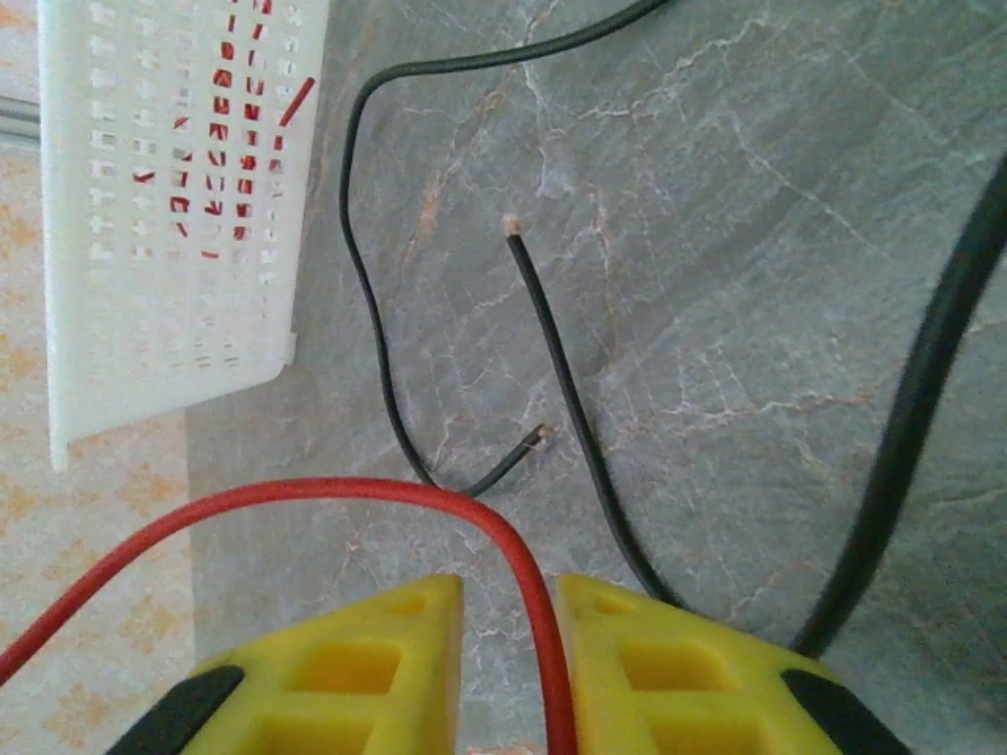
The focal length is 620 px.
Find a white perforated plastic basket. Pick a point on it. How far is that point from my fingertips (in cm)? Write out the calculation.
Where the fingertips would meet: pixel (512, 603), depth ≈ 9.3 cm
White perforated plastic basket: pixel (180, 101), depth ≈ 24.9 cm
Forward = object depth - fingertip depth = 24.9 - 9.3 = 15.6 cm
Right of the fingertips ≈ -13.5 cm
Down from the fingertips ≈ -14.6 cm
Straight-line distance = sqrt(forward^2 + right^2 + down^2) = sqrt(15.6^2 + (-13.5)^2 + (-14.6)^2) = 25.3 cm
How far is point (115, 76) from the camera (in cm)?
22.7
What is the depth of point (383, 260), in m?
0.240
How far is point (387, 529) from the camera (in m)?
0.238
